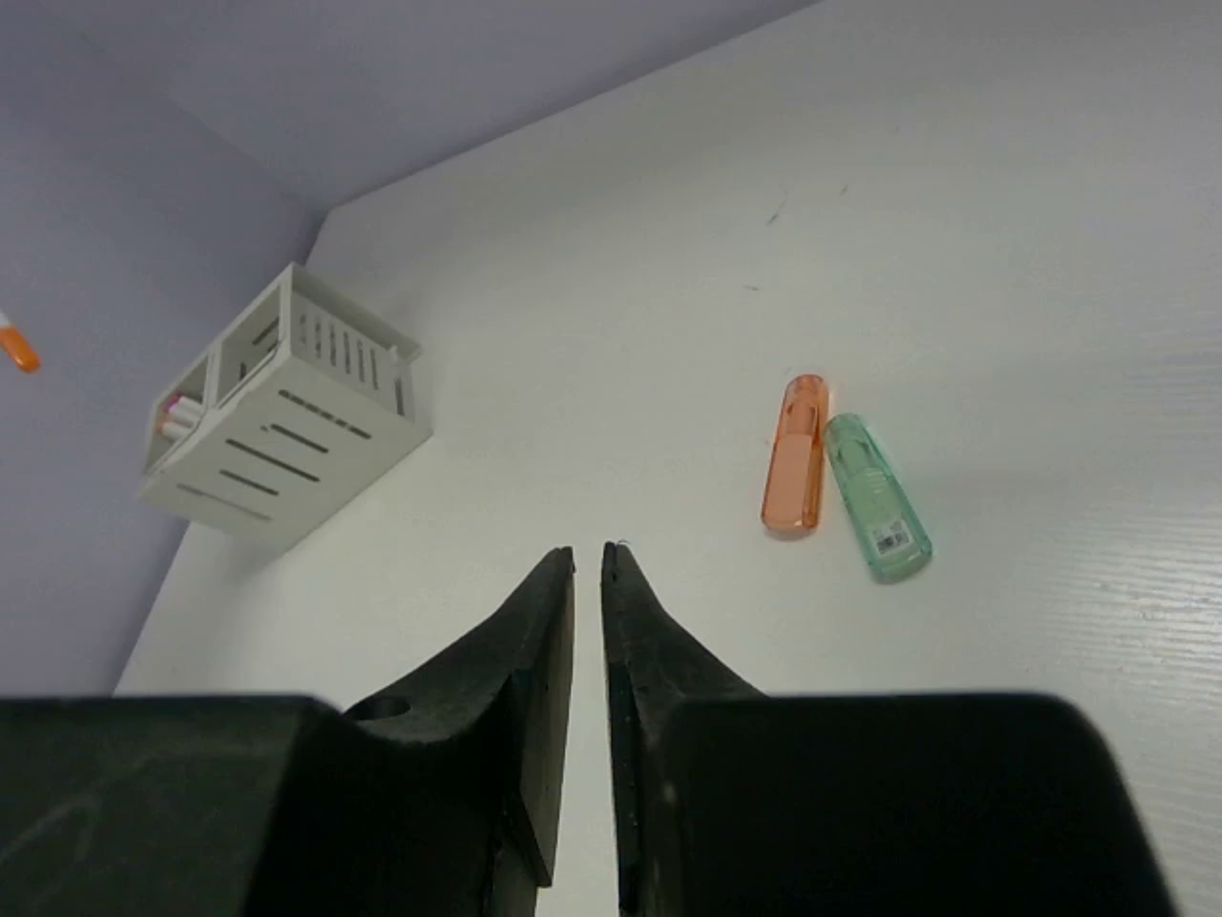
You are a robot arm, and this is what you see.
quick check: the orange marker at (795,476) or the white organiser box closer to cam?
The orange marker

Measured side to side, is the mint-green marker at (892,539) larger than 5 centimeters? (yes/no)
No

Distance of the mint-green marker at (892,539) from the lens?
31.9 centimeters

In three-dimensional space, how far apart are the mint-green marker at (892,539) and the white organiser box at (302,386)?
40.5 centimeters

